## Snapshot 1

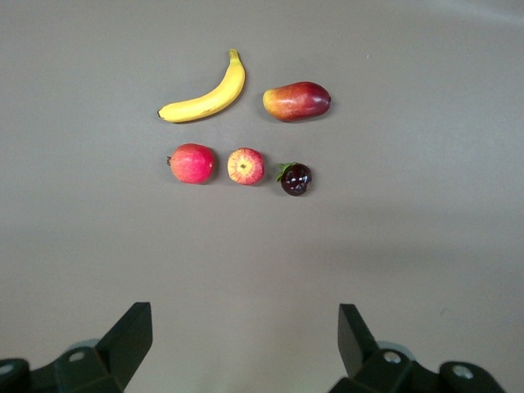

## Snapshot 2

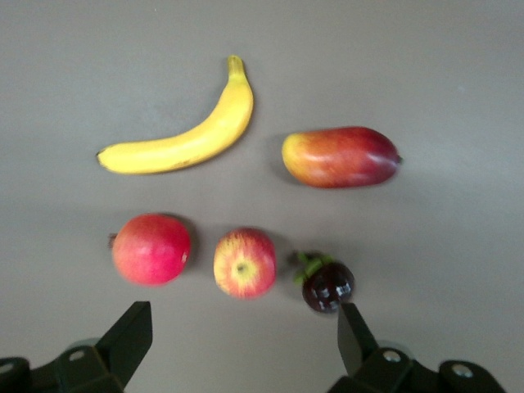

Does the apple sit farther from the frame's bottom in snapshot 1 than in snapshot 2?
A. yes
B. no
A. yes
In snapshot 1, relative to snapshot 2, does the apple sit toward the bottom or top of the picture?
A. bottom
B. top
B. top
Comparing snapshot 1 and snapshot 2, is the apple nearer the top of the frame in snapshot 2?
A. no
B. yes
A. no
